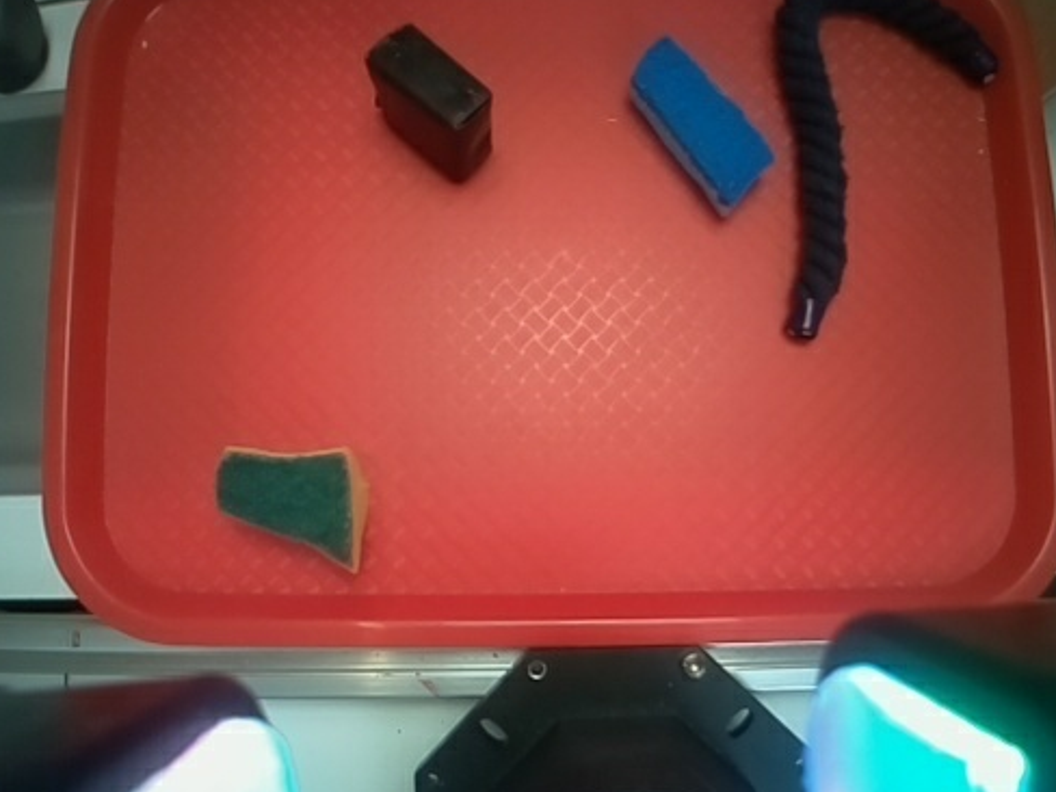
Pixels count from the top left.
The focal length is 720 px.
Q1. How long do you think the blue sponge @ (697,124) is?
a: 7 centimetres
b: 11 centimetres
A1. a

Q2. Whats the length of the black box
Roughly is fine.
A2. 6 centimetres

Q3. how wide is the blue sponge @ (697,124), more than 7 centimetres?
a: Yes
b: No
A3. b

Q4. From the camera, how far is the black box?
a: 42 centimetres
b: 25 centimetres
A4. b

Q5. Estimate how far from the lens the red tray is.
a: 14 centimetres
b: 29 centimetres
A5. b

